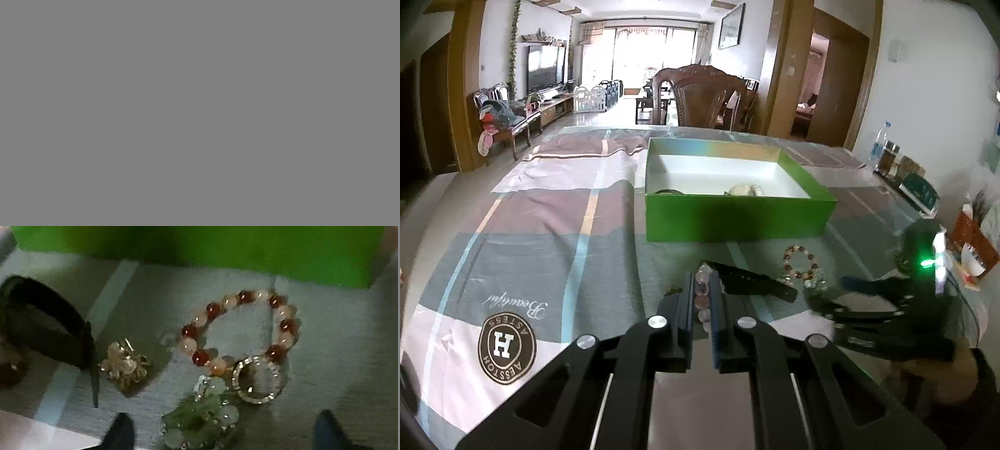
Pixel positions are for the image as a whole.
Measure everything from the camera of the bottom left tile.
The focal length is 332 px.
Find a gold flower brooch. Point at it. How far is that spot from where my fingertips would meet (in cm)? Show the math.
Where the fingertips would meet: at (227, 423), depth ≈ 12.9 cm
Gold flower brooch: at (123, 366), depth ≈ 14.6 cm
Forward = object depth - fingertip depth = 14.6 - 12.9 = 1.7 cm
Right of the fingertips ≈ -4.7 cm
Down from the fingertips ≈ -2.1 cm
Distance = √(forward² + right² + down²) = √(1.7² + (-4.7)² + (-2.1)²) = 5.4 cm
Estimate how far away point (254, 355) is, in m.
0.163
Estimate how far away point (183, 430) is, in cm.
13.6
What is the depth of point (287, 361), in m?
0.161
